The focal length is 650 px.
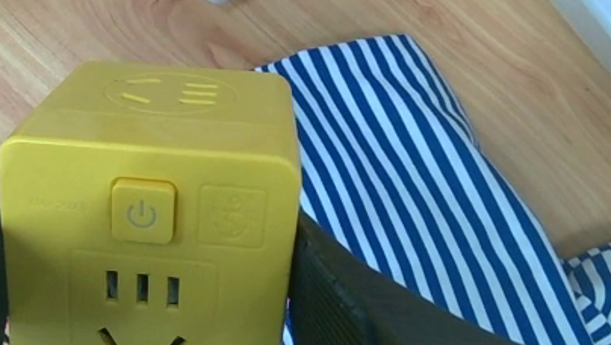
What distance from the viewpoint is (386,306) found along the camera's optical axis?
0.095m

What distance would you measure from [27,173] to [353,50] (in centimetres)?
21.9

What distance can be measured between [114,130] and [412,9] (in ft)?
0.809

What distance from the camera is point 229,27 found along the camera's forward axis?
32.6 centimetres

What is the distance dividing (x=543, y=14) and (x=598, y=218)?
0.105m

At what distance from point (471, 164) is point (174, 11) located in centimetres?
15.8

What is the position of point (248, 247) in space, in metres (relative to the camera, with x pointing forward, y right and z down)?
(0.121, -0.011, 0.014)

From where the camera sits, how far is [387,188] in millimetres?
316

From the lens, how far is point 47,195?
4.55 inches

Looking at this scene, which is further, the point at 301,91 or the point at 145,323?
the point at 301,91

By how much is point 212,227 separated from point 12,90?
0.242 metres

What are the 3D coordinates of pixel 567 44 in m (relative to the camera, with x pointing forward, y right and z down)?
(0.348, 0.127, -0.064)

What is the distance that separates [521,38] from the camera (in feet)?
1.131

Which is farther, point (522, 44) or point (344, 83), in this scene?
point (522, 44)

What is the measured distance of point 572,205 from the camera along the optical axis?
0.355 meters

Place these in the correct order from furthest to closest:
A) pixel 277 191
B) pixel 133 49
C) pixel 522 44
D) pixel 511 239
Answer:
pixel 522 44, pixel 133 49, pixel 511 239, pixel 277 191

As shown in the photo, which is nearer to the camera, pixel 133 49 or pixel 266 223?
pixel 266 223

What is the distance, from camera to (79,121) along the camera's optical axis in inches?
4.77

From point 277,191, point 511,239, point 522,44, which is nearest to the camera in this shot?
point 277,191

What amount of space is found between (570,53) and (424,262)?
0.427ft

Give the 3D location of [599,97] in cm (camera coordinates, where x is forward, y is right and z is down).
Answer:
(35.2, 14.2, -3.8)

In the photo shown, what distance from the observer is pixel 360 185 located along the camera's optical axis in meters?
0.321

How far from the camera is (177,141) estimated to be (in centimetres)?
11.8
